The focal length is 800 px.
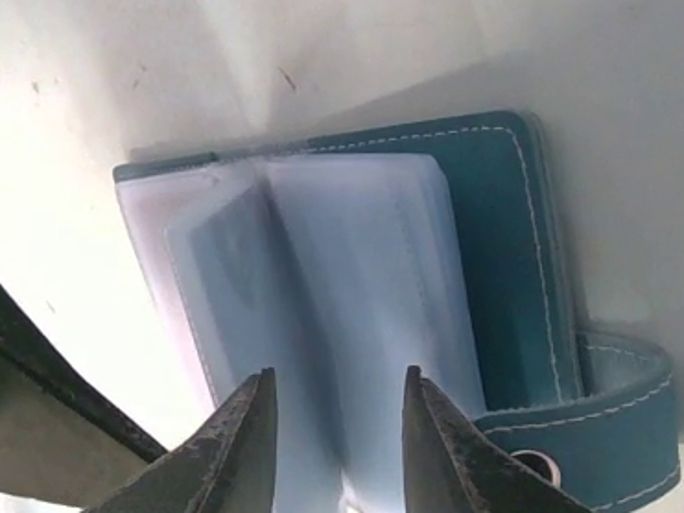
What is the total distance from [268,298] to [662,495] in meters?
0.091

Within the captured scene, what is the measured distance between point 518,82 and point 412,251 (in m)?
0.036

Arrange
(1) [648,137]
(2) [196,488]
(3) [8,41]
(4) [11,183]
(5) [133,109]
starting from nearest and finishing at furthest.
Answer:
(2) [196,488]
(1) [648,137]
(5) [133,109]
(3) [8,41]
(4) [11,183]

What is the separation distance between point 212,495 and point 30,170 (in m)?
0.265

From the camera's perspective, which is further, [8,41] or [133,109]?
[8,41]

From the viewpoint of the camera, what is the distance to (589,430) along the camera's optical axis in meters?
0.123

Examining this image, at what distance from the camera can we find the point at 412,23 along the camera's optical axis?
0.483ft

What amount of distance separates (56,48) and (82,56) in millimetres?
17

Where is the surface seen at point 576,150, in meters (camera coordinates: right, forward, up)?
(0.038, 0.130, 0.017)

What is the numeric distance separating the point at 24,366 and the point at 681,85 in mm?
139

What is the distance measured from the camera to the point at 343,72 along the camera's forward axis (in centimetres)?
16.5

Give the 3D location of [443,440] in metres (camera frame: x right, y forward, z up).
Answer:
(0.013, 0.104, -0.024)

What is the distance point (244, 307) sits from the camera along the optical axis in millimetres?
173

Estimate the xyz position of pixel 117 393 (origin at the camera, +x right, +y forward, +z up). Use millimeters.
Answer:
(-97, 339, -59)

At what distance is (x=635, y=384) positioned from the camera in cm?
12.6

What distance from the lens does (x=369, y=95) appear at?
6.37 inches

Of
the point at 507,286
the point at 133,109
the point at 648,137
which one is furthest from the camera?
the point at 133,109

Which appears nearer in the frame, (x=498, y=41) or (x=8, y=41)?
(x=498, y=41)

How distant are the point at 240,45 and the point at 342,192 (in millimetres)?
52

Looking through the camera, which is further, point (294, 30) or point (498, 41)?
point (294, 30)

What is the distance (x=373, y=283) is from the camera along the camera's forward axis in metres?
0.162

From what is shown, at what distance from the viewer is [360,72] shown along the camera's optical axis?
161 millimetres

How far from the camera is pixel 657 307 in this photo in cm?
12.9
